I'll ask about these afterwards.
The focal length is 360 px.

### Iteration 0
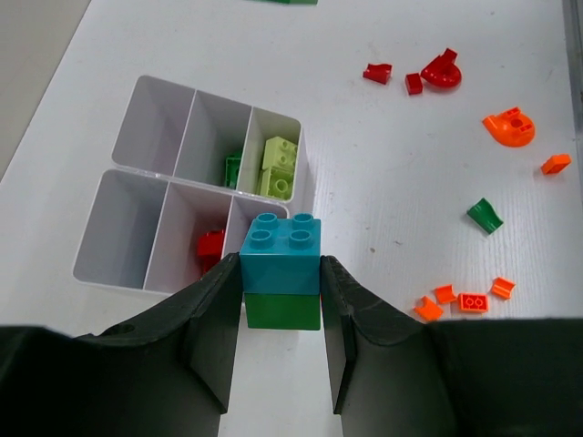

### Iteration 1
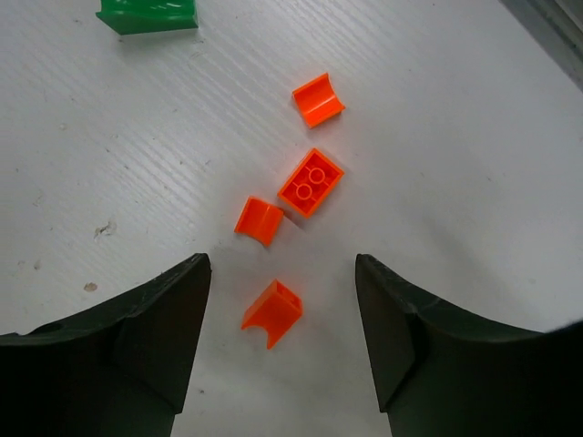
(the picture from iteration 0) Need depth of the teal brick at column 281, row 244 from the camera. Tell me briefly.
Estimated at 142 millimetres.
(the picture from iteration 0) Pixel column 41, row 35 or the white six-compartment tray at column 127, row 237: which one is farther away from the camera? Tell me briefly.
Pixel column 41, row 35 is deeper.
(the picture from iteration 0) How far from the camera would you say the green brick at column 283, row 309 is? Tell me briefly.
It's roughly 147 millimetres from the lens.
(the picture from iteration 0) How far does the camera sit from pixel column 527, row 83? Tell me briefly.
The depth is 421 millimetres.
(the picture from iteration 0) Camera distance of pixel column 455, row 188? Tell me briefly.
Roughly 386 millimetres.
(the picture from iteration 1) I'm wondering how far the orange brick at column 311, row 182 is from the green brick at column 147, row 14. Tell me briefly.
Roughly 88 millimetres.
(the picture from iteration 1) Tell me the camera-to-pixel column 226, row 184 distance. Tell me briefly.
152 millimetres.
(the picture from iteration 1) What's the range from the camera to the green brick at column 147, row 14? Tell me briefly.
131 millimetres, roughly.
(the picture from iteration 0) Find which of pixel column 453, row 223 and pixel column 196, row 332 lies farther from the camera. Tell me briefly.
Pixel column 453, row 223 sits farther back.
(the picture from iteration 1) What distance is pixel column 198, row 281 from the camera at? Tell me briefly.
Roughly 136 millimetres from the viewpoint.
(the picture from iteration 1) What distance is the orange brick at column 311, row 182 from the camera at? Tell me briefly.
Maybe 144 millimetres.
